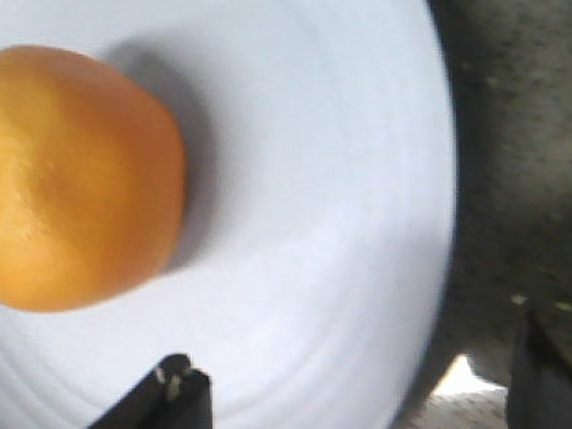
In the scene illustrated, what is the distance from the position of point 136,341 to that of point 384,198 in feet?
0.343

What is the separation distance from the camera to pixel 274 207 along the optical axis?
0.207 meters

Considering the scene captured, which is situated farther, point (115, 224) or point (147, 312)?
point (147, 312)

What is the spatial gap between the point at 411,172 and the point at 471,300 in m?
0.040

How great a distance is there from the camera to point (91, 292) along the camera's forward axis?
0.190 m

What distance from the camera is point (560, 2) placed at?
0.171 metres

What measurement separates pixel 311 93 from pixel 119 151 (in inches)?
2.27

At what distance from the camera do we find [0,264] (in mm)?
186

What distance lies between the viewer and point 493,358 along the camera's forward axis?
0.178 m

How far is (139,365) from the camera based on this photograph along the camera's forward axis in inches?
9.19

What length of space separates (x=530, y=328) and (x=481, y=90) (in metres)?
0.065

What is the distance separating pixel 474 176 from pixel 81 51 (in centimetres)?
14.7

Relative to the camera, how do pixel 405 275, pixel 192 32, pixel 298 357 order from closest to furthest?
pixel 405 275
pixel 298 357
pixel 192 32

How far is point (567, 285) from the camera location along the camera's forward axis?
169mm

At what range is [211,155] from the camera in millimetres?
221

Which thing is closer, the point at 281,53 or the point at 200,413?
the point at 200,413

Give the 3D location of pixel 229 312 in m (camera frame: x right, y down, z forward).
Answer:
(-0.018, 0.031, 0.216)

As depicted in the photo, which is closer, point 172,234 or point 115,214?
point 115,214

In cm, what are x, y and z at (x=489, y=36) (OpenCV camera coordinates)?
(5.6, -4.9, 18.0)

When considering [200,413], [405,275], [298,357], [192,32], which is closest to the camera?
[200,413]

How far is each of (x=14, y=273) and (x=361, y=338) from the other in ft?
0.310

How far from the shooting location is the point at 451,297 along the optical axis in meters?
0.184

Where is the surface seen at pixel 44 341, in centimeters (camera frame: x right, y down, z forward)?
(-8.7, 4.6, 25.4)
